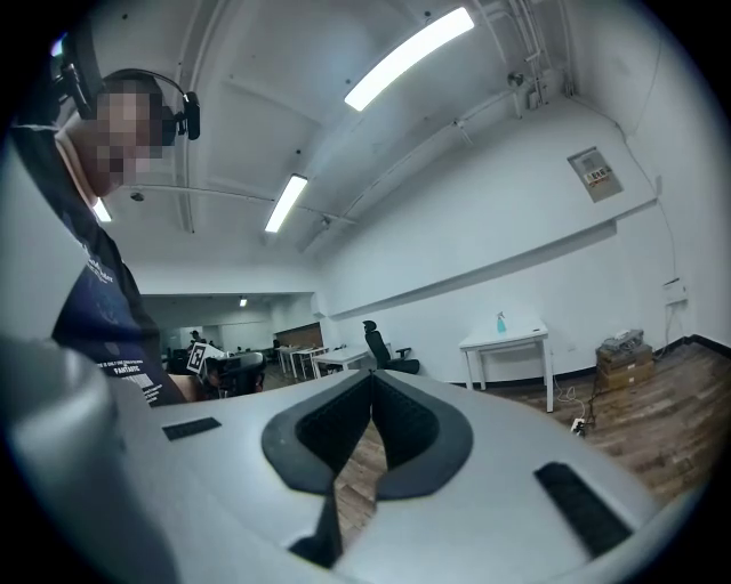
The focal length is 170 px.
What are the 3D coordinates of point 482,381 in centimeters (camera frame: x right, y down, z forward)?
(134.7, 114.3, 172.3)

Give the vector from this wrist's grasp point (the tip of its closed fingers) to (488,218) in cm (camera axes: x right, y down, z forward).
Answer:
(130.7, -82.1, 152.2)

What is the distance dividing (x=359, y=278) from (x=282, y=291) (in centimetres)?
171.2

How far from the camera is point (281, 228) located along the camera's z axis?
10.449ft

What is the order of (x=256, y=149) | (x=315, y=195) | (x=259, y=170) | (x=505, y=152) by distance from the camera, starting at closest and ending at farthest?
1. (x=505, y=152)
2. (x=256, y=149)
3. (x=259, y=170)
4. (x=315, y=195)

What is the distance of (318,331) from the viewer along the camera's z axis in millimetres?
4586

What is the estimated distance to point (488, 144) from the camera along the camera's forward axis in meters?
1.495

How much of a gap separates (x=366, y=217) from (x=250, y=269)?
2.537 meters

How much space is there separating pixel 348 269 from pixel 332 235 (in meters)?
0.872

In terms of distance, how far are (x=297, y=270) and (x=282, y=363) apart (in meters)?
3.171

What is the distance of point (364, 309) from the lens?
10.709ft

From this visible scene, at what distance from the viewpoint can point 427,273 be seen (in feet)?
7.153

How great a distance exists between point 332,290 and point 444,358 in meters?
2.595

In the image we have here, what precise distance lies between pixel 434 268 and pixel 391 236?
0.889m

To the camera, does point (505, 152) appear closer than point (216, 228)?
Yes

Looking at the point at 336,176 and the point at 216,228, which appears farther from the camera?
the point at 216,228

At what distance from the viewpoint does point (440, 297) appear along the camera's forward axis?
2222mm

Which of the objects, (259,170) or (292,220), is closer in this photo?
(259,170)

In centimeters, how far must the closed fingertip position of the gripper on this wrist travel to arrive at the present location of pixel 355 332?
348.2

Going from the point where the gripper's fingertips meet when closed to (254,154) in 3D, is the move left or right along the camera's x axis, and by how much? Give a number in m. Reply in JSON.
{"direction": "left", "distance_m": 1.513}

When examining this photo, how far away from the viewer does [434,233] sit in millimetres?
2102

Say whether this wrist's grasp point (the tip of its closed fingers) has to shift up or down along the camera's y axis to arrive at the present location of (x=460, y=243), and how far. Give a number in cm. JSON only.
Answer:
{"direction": "up", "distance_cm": 57.1}

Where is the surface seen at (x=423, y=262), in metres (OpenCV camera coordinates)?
(0.692, -0.327, 2.229)

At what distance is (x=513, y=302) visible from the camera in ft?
5.203

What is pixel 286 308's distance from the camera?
568.3 centimetres

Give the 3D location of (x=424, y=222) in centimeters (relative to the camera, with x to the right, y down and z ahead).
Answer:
(71.8, -87.4, 220.1)

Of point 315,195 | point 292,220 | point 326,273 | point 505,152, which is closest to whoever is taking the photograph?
point 505,152
